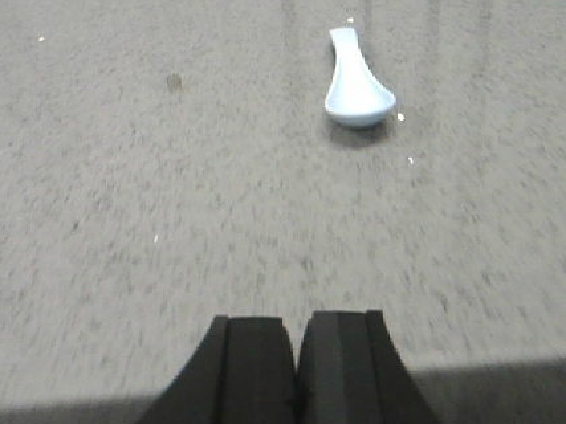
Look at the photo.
Q1. What is the distance between the camera and the spoon at (358, 86), in cm?
A1. ~34.2 cm

Q2. Give me the depth of point (12, 239). In cm, please.
A2. ~28.9 cm

Q3. If I drew a straight line from point (452, 235) to point (106, 153), how long would it be, in cm?
A3. ~18.5 cm

Q4. Distance, point (297, 155) to the spoon at (358, 86), in cm?
A4. ~5.3 cm

Q5. I'd like the distance from the camera to point (314, 280). In cm, please.
A5. ~24.7 cm

Q6. So how far away from us is point (548, 343) in this picture, in cm?
A6. ~21.2 cm

